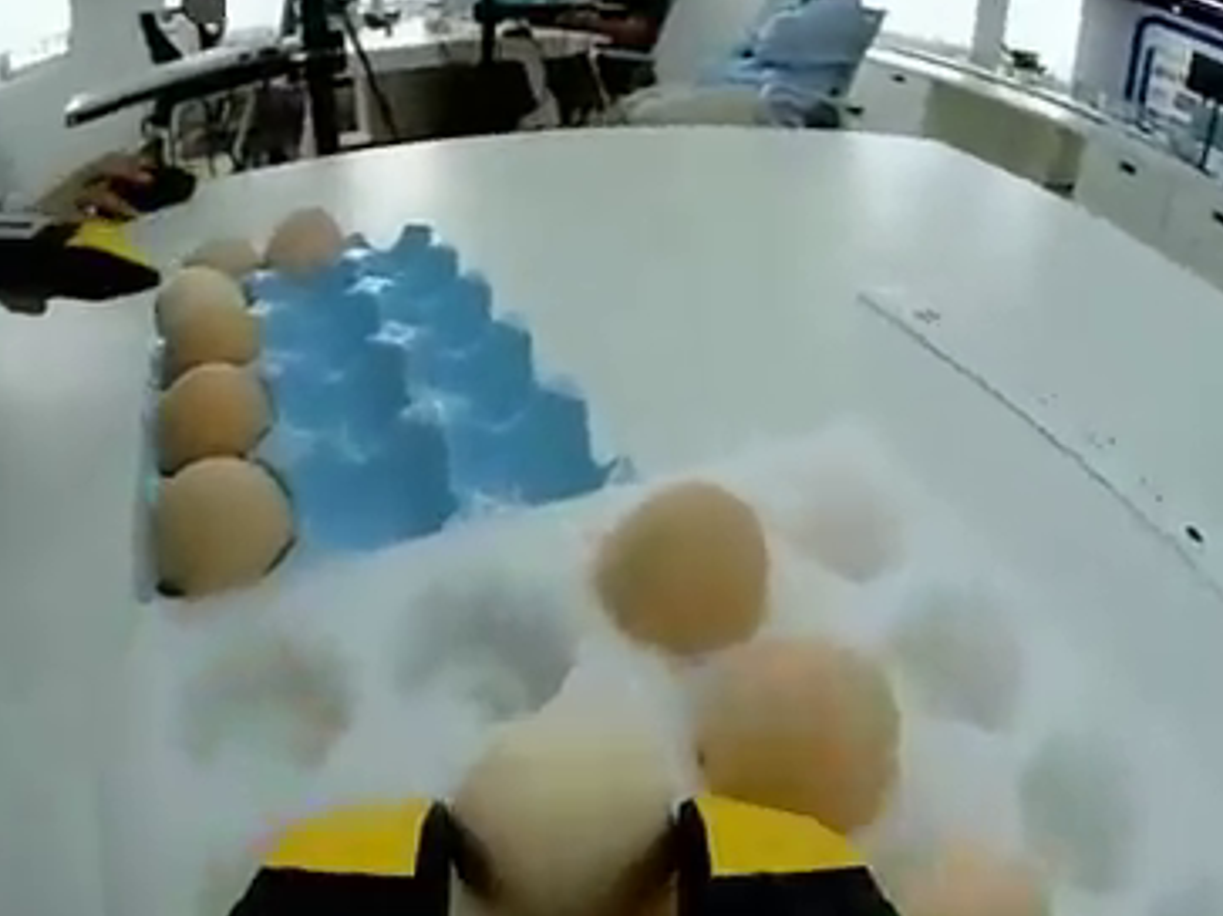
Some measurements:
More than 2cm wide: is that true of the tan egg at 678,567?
yes
